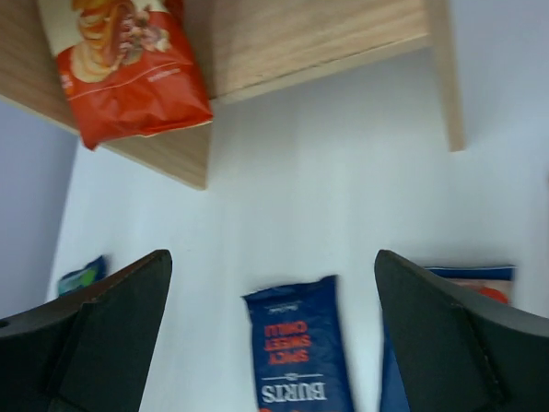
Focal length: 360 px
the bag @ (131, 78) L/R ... Left.
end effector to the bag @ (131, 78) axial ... 23.0 cm.
